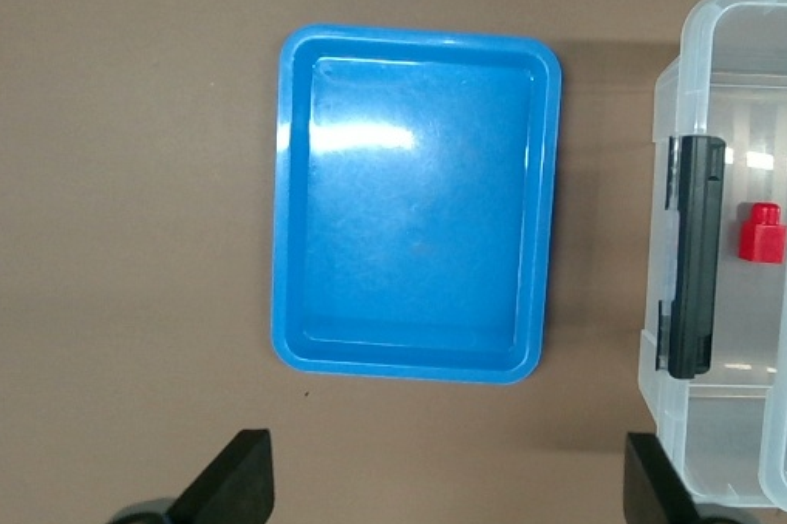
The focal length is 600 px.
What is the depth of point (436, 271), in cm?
60.5
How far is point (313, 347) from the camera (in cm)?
60.0
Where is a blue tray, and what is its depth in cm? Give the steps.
Pixel: (416, 158)
Opposite edges: (401, 375), (423, 33)
Size in the image = √((423 − 401)² + (375 − 33)²) = 343 px
Real size ≈ 32.8 cm
Distance = focal length × real size / size in the image = 600 × 32.8 / 343 = 57.4 cm
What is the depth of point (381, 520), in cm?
63.3
